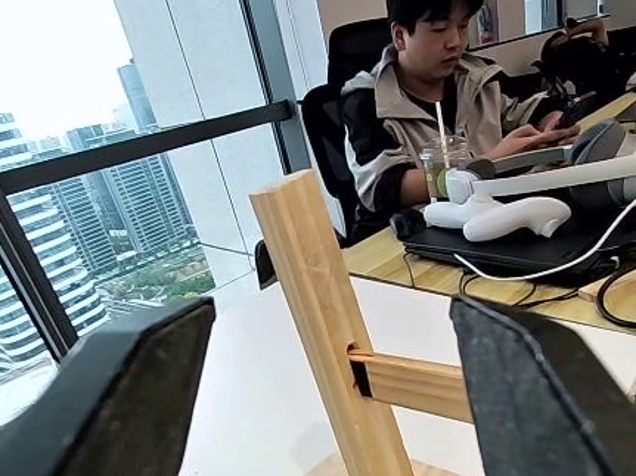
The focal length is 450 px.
### From where this photo was taken, how far away is the crossbar @ [413, 388], in centimetres?
21.0

### From where this photo was taken, how far away is point [455, 53], in centimetres?
107.8

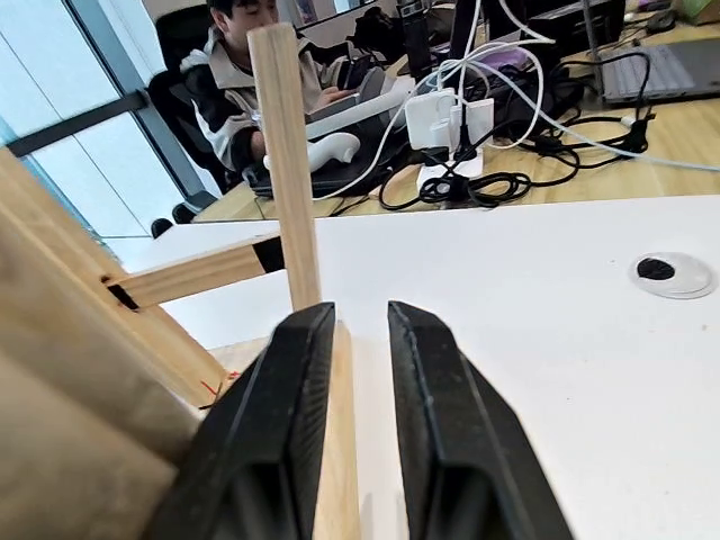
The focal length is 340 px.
### From where this photo was taken, how far away is the round hole cover @ [675, 275], in centimetres?
28.1

### From where this photo was taken, how far away is point [183, 56], in centimetres?
112.5

